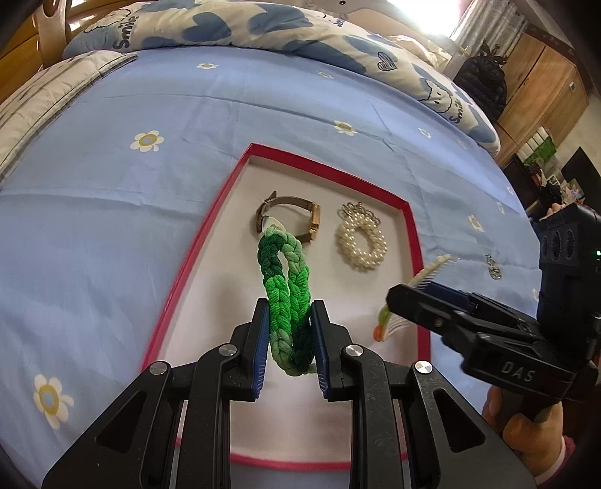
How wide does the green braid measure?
2.2 cm
